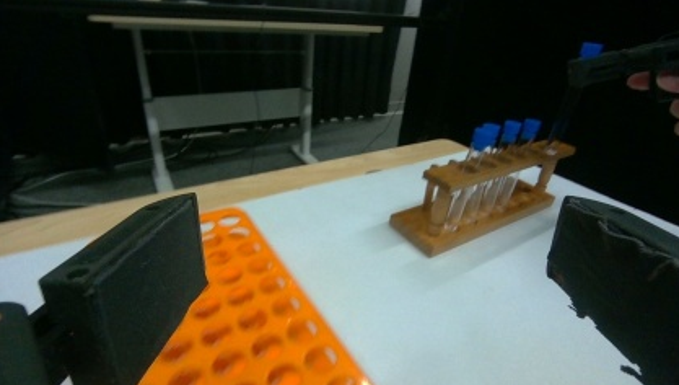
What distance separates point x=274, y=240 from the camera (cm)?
36.8
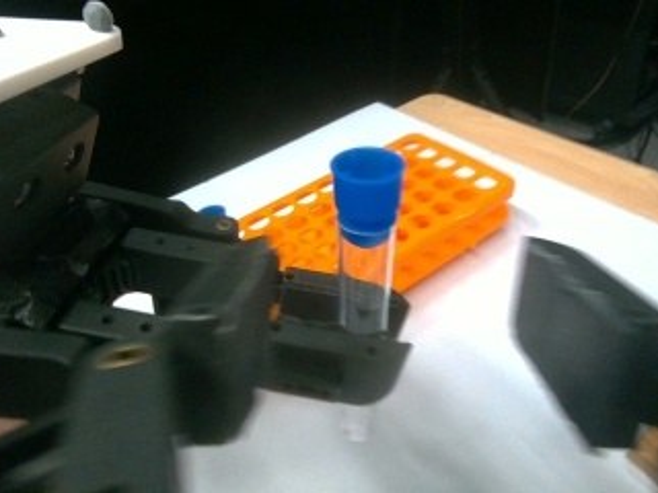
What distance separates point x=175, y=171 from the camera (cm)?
104.6
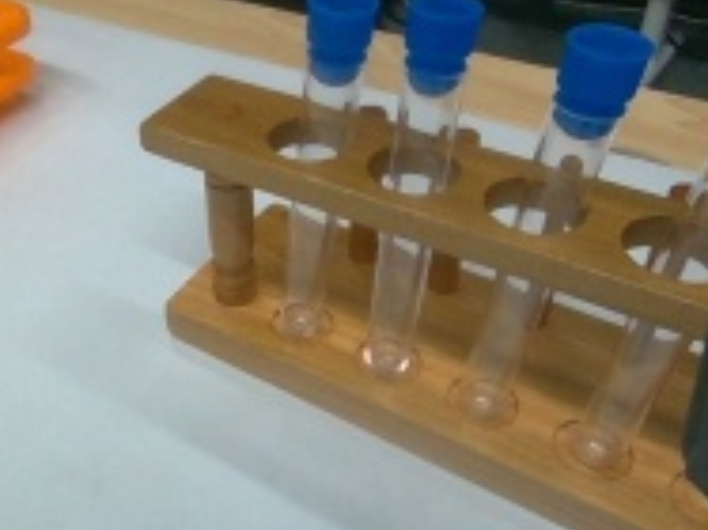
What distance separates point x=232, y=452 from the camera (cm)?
24.5
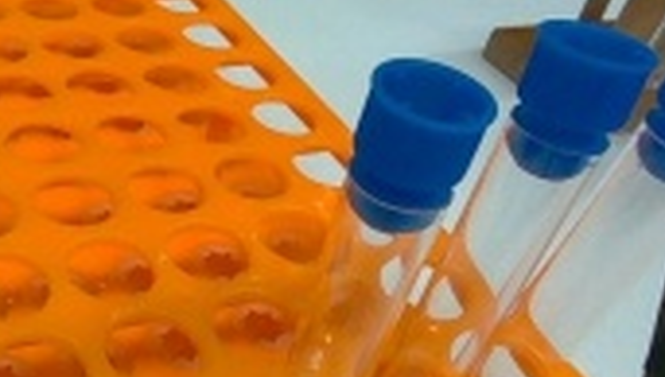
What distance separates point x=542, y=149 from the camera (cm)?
13.2
